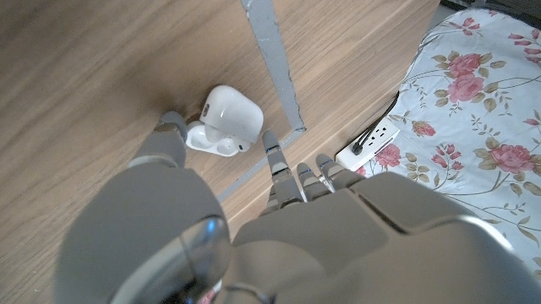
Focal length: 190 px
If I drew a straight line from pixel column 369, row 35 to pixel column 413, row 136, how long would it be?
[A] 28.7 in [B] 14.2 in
[B] 14.2 in

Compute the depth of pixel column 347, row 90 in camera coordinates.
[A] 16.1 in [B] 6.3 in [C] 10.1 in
[C] 10.1 in

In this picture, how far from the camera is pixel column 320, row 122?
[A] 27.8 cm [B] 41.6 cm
[A] 27.8 cm

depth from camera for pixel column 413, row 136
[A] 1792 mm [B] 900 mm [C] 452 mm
[C] 452 mm

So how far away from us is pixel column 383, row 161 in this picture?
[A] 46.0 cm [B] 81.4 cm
[A] 46.0 cm

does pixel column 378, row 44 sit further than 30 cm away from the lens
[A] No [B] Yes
[A] No

